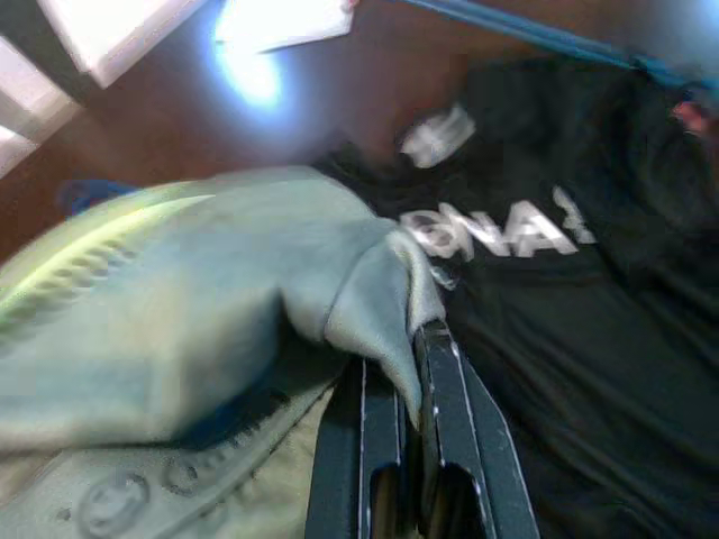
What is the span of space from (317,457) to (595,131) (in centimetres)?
28.3

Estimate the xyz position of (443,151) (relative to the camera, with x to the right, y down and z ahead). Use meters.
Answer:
(0.057, -0.085, 0.327)

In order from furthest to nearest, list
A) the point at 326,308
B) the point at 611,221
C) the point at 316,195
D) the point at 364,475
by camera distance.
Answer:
the point at 611,221, the point at 316,195, the point at 326,308, the point at 364,475

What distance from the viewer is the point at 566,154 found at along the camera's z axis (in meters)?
0.281

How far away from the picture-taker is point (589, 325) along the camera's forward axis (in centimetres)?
25.5

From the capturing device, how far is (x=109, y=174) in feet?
1.381

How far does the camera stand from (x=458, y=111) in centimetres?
34.1

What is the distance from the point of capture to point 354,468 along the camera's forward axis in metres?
0.065

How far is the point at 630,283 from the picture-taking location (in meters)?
0.253

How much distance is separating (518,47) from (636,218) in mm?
184

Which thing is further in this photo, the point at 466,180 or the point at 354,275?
the point at 466,180

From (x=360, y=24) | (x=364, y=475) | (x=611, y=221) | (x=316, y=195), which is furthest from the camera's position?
(x=360, y=24)

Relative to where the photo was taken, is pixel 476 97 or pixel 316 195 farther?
pixel 476 97

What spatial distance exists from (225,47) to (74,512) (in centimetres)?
47.1

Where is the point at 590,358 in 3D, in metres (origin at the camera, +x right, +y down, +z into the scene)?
(0.123, 0.048, 0.247)

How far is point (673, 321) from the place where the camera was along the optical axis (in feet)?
0.798

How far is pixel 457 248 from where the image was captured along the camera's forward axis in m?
0.286

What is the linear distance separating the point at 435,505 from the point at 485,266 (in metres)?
0.228

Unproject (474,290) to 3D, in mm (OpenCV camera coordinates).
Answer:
(68, 12, 279)

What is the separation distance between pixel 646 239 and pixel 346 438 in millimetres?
236

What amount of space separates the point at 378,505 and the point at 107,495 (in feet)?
0.215

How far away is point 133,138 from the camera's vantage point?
438 millimetres

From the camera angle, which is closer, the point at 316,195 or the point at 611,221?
the point at 316,195
